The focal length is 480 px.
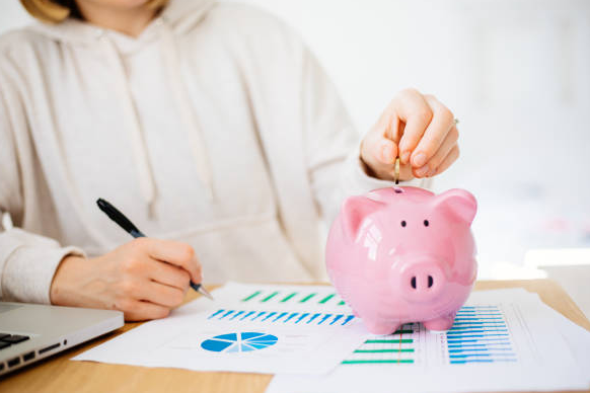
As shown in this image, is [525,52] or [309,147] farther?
[525,52]

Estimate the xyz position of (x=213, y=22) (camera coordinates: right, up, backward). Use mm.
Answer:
(-184, 392, -1096)

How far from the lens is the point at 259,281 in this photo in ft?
3.49

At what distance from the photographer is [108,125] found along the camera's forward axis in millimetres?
988

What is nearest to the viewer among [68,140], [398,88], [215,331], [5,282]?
[215,331]

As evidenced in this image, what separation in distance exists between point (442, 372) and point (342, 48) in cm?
202

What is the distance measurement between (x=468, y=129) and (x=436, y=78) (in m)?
0.36

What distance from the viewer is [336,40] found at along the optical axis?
2236 millimetres

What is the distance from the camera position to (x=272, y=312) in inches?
24.4

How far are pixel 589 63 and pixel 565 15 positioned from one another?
27 centimetres

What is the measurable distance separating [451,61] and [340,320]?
2073 mm

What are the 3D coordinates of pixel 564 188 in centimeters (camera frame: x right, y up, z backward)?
(140, 4, -252)

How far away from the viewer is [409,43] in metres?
2.28

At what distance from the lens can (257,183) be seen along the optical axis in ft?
3.49

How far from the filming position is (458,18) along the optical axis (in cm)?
237

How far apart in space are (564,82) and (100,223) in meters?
2.41

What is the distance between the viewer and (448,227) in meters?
0.47

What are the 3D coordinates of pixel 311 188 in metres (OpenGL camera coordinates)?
(0.04, 0.02, -1.07)

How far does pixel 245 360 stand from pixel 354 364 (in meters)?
0.11

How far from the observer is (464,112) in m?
2.43

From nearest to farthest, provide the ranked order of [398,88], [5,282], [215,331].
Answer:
[215,331] < [5,282] < [398,88]

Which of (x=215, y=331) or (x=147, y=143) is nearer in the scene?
(x=215, y=331)

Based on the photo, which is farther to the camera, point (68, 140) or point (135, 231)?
point (68, 140)
